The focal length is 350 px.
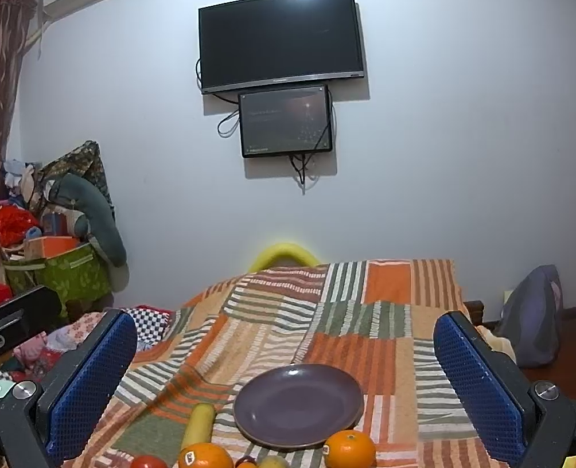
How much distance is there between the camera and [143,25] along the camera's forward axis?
1.522 meters

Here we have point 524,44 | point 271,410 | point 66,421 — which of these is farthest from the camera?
point 524,44

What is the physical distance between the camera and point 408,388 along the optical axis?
0.501 metres

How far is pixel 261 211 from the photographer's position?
1.633 meters

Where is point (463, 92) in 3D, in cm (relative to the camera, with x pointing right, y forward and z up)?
(80.7, 138.2, 63.5)

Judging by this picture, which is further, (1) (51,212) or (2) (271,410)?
(1) (51,212)

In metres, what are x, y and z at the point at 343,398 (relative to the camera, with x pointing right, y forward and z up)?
(0.085, 0.494, -0.250)

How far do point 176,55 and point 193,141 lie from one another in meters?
0.457

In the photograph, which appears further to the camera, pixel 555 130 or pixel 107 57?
pixel 107 57

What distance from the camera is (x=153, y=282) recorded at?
1.798 m

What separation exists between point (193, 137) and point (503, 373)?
5.529 ft

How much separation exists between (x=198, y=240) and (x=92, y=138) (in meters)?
0.840

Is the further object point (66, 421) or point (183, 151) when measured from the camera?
point (183, 151)

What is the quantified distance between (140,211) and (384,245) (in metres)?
1.223

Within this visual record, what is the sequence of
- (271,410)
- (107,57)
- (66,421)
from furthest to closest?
(107,57) > (271,410) > (66,421)

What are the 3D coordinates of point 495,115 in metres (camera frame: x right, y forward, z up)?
(0.968, 1.377, 0.538)

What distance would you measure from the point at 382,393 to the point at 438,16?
1596mm

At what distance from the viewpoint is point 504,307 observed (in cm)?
145.8

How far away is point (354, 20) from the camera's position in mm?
1323

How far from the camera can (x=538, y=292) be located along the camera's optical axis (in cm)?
126.8

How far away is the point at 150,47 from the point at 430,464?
1940mm

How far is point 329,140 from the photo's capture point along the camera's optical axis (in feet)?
4.734

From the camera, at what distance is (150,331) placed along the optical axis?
1.046 meters
